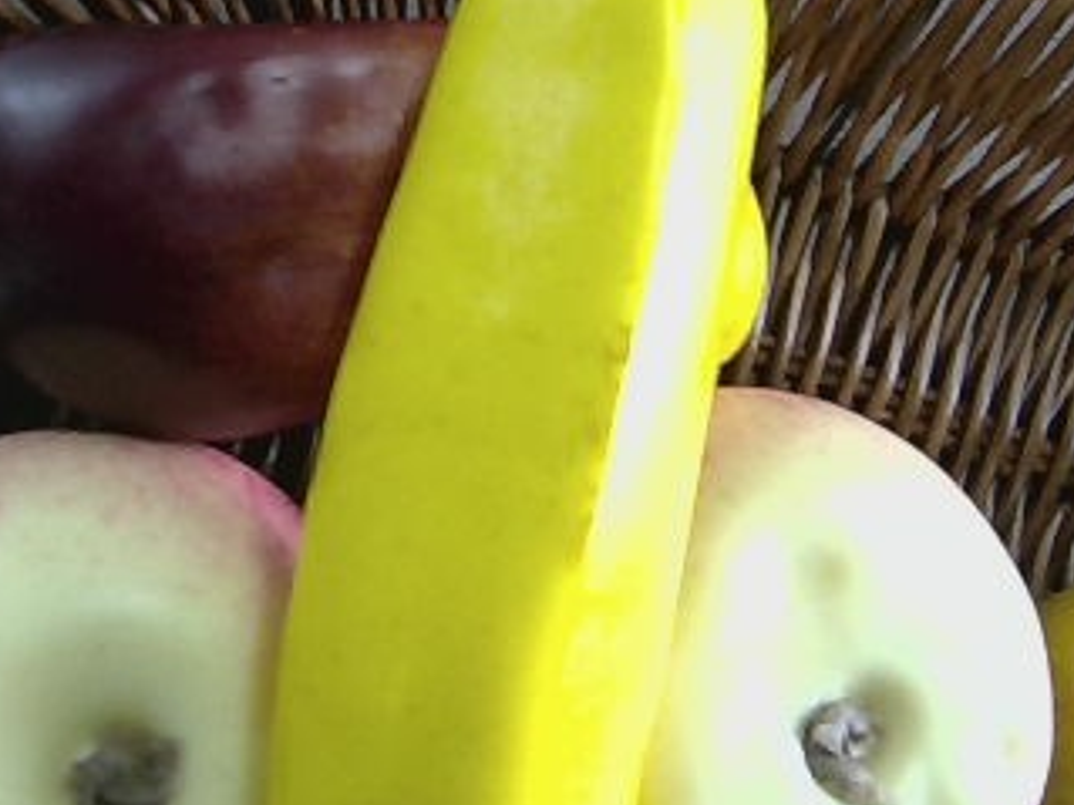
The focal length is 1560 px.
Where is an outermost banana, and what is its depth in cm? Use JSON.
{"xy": [570, 264], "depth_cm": 16.4}
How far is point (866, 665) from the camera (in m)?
0.191
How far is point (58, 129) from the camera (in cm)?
20.7
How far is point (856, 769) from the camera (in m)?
0.190
